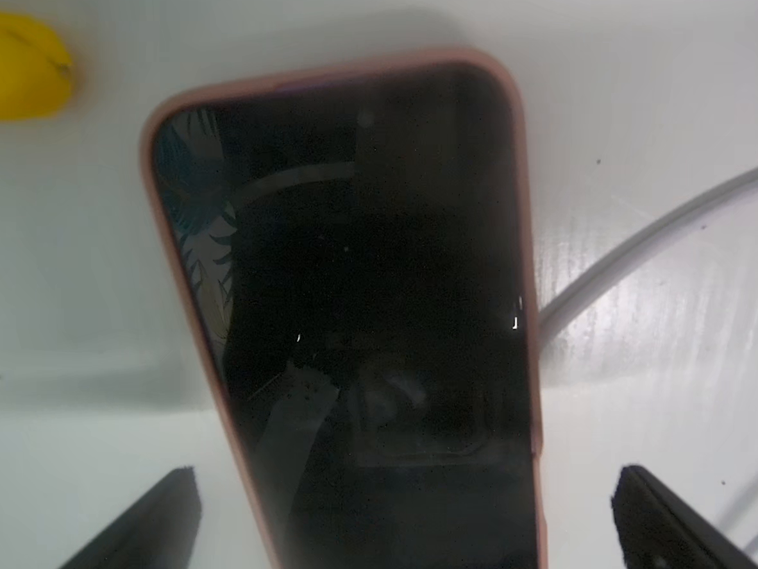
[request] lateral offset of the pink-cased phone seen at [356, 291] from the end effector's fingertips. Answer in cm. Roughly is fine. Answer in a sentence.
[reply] Centering the tool tip on the pink-cased phone calls for a sideways translation of 1 cm to the left.
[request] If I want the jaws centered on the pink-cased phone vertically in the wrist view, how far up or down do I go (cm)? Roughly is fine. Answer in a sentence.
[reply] In the tool frame, the up-or-down offset from the tool line to the pink-cased phone is 4 cm up.
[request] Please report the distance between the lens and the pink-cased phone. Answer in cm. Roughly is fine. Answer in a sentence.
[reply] The distance between the lens and the pink-cased phone is 9 cm.
